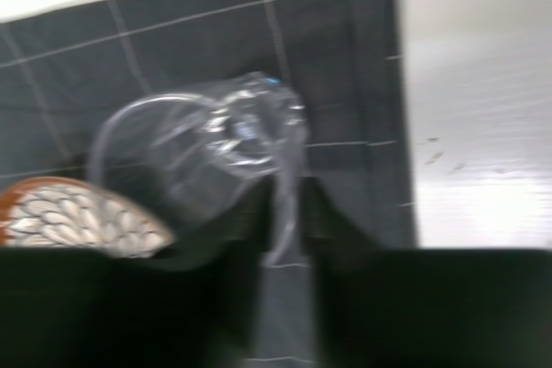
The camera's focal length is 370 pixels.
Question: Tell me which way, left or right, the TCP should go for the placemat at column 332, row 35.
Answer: right

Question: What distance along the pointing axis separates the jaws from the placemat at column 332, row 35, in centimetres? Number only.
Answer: 8.8

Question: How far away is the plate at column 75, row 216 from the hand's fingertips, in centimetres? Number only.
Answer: 23.8

